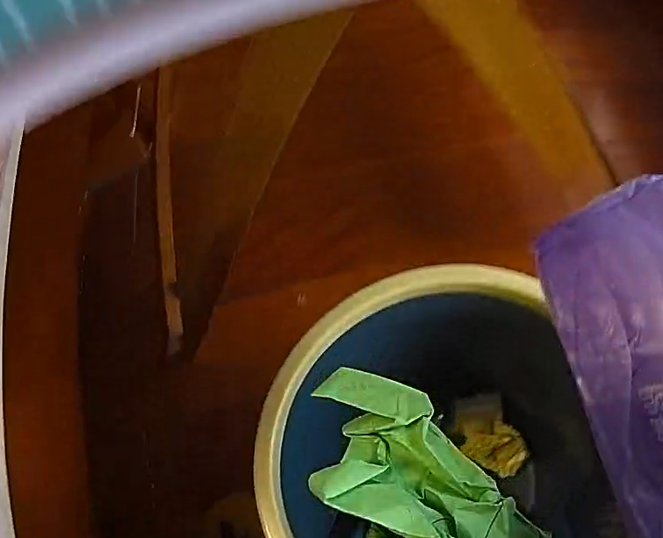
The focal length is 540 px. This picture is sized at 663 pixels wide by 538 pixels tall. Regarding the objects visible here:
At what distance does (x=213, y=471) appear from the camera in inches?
20.57

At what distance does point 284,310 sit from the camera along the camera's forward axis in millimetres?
592

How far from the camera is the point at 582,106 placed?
66.4 cm

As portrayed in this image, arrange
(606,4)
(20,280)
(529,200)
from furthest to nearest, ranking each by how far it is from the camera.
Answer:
(606,4)
(529,200)
(20,280)

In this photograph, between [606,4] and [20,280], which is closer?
[20,280]

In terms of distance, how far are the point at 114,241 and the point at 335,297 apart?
30.6 centimetres

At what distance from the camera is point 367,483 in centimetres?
9.8

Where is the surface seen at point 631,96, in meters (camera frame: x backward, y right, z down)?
(-0.664, 0.410, -0.273)

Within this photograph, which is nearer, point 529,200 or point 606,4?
point 529,200

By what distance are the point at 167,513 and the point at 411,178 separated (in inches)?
18.61

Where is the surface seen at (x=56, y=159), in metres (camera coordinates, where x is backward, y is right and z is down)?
(-0.462, -0.267, -0.116)

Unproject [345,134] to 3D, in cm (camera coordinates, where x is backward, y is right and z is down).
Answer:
(-69.1, 1.3, -17.6)

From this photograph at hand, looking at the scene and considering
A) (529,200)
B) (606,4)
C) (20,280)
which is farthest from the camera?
(606,4)

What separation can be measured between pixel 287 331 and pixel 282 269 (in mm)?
76

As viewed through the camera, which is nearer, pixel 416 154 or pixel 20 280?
pixel 20 280

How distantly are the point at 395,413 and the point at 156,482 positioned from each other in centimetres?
50.7

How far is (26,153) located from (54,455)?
24.2 centimetres

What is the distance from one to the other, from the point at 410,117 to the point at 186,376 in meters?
0.425

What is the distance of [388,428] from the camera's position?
103mm

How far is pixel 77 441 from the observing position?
0.388 metres

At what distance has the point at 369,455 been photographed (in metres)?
0.103

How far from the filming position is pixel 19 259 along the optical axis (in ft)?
1.206

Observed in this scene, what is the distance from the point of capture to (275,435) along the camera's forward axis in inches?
11.13
